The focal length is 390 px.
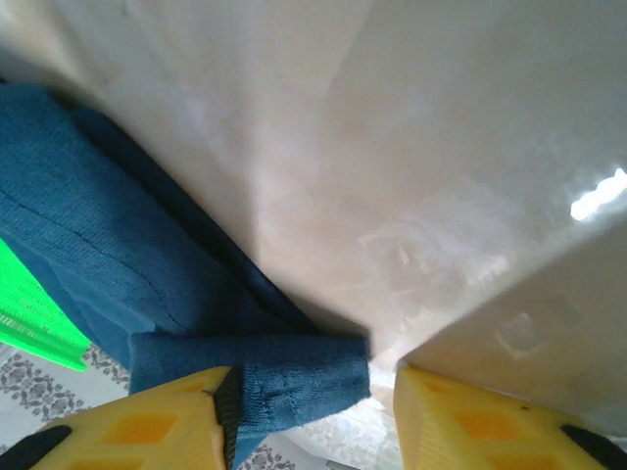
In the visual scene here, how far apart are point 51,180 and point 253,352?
54mm

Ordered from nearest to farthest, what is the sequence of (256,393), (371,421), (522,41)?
(522,41) → (256,393) → (371,421)

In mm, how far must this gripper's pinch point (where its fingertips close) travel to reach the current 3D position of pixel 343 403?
8

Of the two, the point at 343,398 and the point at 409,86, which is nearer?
the point at 409,86

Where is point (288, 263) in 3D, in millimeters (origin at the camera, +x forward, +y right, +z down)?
(79, -5, 5)

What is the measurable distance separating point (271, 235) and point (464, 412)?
0.158ft

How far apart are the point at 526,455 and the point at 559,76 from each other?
0.054m

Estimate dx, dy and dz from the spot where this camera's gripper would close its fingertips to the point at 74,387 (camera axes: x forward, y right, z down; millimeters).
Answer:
(756, -532, 295)

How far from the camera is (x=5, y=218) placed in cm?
7.3

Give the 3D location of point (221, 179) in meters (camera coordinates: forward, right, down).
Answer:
(0.069, -0.016, -0.011)

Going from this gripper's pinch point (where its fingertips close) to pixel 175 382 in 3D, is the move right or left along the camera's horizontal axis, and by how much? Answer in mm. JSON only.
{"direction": "left", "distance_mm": 30}

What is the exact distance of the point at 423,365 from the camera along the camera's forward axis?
0.272 ft

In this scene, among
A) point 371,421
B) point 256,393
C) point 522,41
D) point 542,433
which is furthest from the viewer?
point 371,421

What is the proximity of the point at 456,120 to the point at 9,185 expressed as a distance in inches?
3.08

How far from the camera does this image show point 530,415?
0.217 ft

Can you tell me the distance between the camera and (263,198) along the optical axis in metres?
0.066

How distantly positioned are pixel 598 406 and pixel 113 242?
0.093 m

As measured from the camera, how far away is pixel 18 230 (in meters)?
0.075

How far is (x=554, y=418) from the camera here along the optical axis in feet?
0.213

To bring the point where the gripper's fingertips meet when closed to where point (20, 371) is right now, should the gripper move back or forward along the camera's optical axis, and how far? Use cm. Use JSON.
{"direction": "forward", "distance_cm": 76.9}

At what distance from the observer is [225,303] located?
0.304 feet

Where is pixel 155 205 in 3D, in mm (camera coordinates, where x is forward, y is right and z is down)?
(83, -34, -7)

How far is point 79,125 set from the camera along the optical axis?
0.076 metres

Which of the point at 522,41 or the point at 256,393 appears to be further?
the point at 256,393

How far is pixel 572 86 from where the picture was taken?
0.033 metres

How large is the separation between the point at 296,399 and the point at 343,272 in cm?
3.7

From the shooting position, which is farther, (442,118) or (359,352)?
(359,352)
